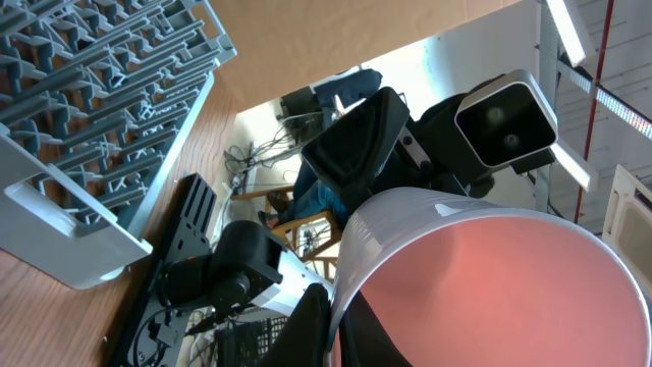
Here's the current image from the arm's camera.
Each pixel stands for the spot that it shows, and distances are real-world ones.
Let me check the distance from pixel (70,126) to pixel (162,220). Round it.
16 centimetres

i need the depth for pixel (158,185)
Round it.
42 centimetres

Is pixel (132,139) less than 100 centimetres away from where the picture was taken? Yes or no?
yes

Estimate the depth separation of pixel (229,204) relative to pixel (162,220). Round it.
166 centimetres

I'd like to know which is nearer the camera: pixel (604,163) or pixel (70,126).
pixel (70,126)

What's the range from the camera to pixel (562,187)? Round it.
367 centimetres

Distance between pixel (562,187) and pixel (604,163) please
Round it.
45 centimetres

